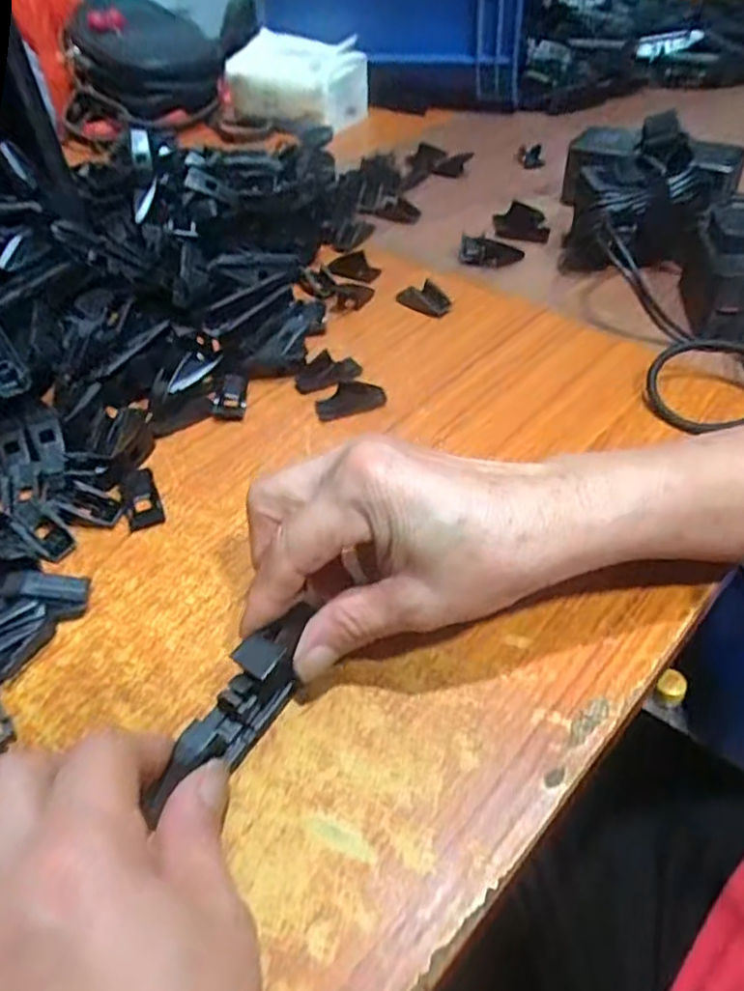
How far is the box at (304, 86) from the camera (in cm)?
76.8
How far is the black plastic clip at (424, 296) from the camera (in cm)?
47.2
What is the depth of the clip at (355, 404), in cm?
40.0
